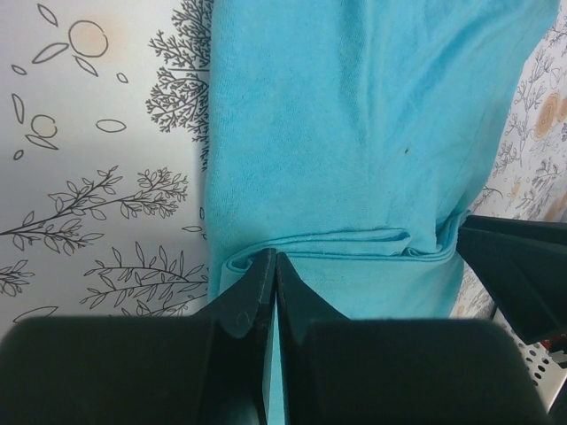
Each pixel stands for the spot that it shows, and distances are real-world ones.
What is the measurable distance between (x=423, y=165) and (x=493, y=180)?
13.1cm

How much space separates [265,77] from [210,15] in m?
0.03

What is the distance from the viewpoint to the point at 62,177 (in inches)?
3.85

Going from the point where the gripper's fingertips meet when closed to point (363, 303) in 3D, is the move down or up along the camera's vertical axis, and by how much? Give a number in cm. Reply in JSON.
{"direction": "down", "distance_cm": 3.1}

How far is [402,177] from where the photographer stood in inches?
7.15

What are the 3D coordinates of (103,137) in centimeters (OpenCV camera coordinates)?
(-5.0, -2.3, 10.0)

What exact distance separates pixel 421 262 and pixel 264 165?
11.9 cm

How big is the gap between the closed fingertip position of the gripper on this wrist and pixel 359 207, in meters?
0.05

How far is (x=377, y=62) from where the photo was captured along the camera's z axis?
0.467 feet

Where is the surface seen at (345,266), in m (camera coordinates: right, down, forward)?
(0.033, 0.025, 0.170)

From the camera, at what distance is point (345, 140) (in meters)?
0.15

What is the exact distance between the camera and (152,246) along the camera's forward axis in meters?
0.12

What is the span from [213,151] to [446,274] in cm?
21.2

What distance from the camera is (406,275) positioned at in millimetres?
204

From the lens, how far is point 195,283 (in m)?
0.14

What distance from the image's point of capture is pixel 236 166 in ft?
0.41

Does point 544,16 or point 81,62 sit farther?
point 544,16

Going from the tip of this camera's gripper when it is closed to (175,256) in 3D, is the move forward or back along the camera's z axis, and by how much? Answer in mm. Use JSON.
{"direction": "back", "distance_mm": 20}

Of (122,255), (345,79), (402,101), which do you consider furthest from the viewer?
(402,101)

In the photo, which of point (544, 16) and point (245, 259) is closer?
point (245, 259)

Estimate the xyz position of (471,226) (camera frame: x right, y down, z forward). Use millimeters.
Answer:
(141, 8, 248)

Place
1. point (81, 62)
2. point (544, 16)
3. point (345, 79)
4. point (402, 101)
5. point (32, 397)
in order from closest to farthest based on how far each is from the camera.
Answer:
point (32, 397)
point (81, 62)
point (345, 79)
point (402, 101)
point (544, 16)

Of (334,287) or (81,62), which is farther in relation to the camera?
(334,287)

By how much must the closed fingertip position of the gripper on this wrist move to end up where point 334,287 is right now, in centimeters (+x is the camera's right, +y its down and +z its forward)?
(3.0, 1.8, 2.5)

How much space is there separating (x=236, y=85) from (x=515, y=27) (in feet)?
0.58

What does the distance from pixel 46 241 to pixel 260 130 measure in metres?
0.08

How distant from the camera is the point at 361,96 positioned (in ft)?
0.47
